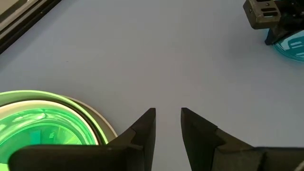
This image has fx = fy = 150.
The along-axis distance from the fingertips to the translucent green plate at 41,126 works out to 77 mm.
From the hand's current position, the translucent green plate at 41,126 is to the left.
